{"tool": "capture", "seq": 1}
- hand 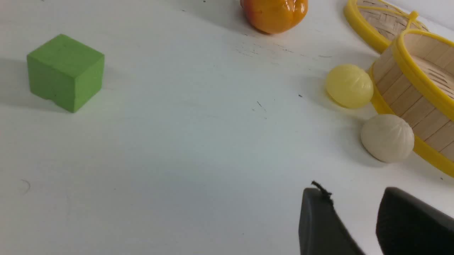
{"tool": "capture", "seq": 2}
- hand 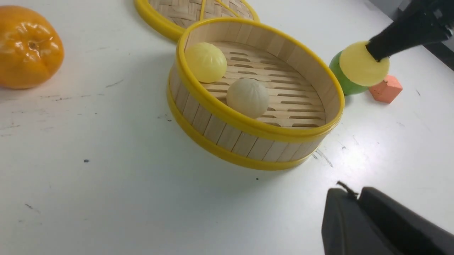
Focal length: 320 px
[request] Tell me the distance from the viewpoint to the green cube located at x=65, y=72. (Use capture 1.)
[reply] roughly 210 millimeters
